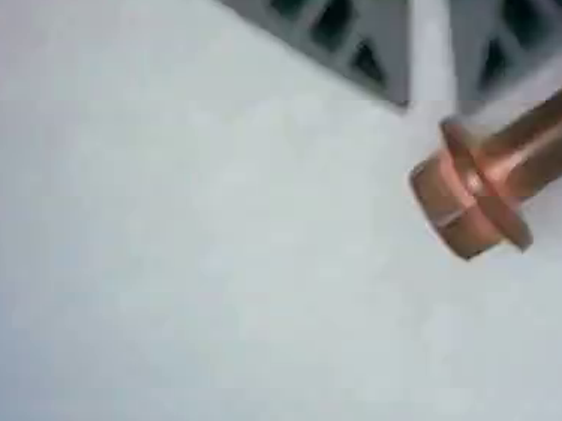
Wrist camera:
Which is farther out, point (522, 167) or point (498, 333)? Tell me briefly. Point (498, 333), it's more distant.
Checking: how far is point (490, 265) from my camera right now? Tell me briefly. I'd say 22.1 cm.
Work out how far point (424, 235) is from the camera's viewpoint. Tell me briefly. It's about 22.5 cm away.
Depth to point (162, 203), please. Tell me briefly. That's 22.6 cm.
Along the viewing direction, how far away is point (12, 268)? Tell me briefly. The camera is 21.7 cm from point (12, 268).
